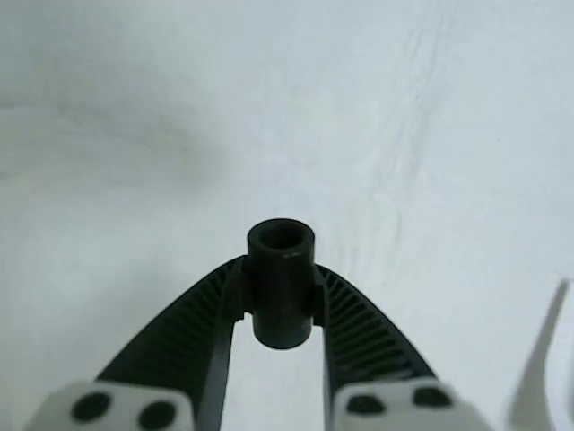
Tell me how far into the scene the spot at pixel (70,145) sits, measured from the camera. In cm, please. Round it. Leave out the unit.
18
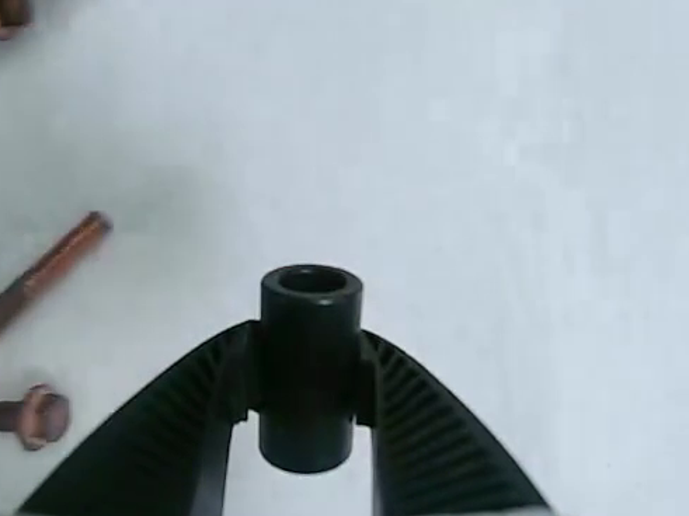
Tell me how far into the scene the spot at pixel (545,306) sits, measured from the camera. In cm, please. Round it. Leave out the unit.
20
